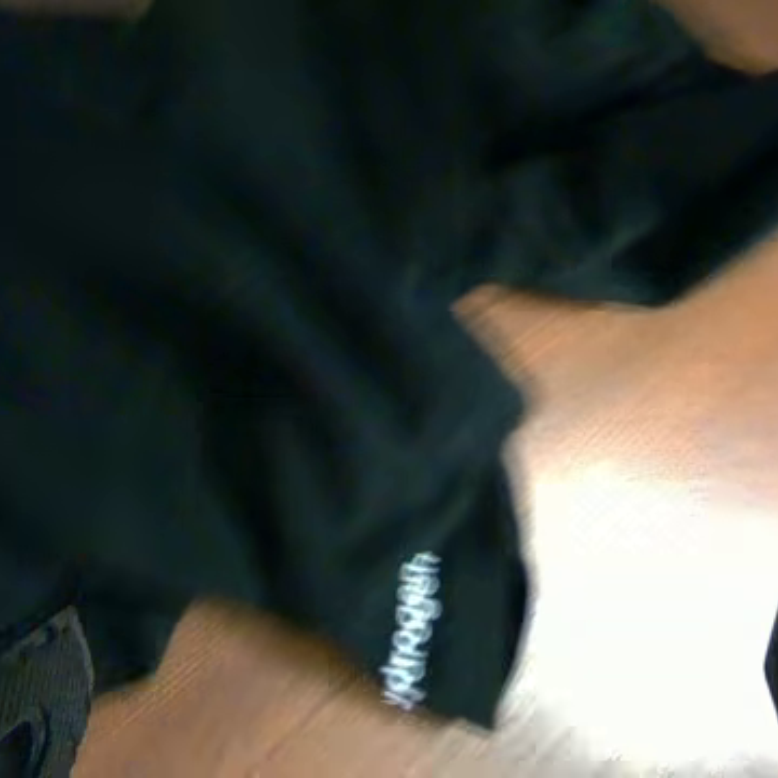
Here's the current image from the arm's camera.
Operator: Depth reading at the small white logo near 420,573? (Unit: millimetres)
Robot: 216 millimeters
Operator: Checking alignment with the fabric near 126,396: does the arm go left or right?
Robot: Left
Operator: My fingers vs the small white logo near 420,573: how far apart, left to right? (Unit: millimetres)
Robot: Left: 4 millimeters
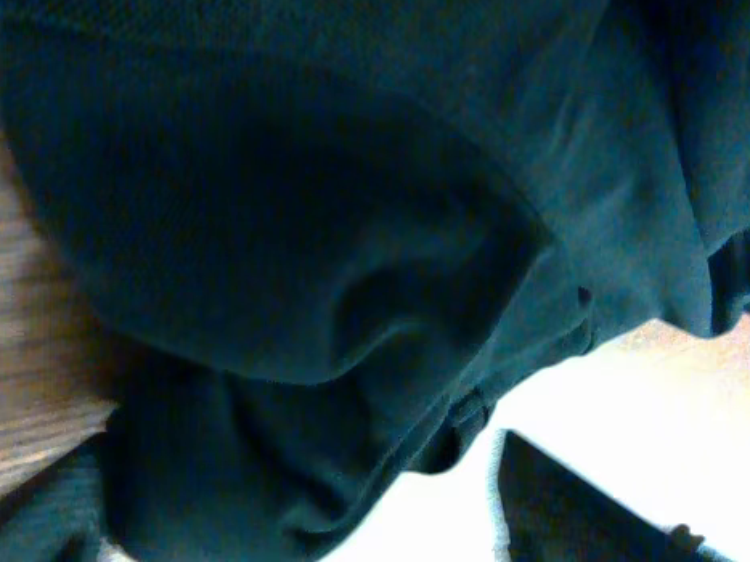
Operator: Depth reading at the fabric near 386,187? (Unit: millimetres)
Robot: 98 millimeters
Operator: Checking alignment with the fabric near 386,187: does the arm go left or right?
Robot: Right
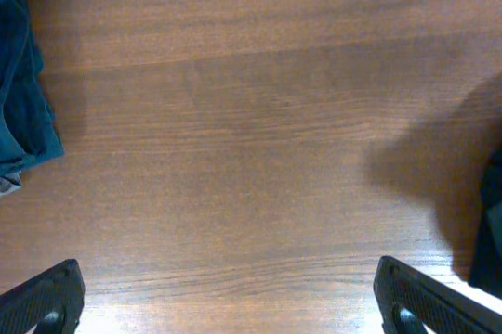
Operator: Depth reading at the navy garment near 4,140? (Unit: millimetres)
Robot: 297 millimeters
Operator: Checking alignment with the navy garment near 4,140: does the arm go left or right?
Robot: Left
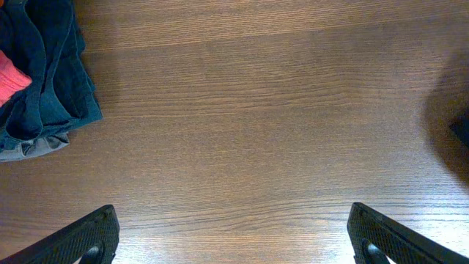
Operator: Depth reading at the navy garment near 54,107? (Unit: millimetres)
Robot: 294 millimeters
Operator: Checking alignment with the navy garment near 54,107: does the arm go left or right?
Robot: Left
